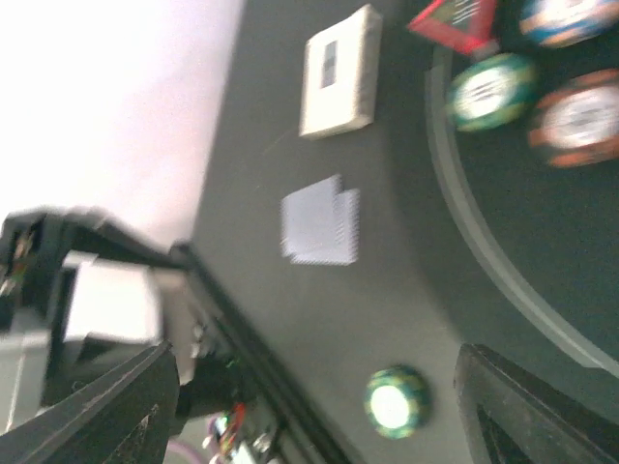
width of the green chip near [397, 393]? 1.8 inches
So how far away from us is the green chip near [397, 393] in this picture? 9.8 inches
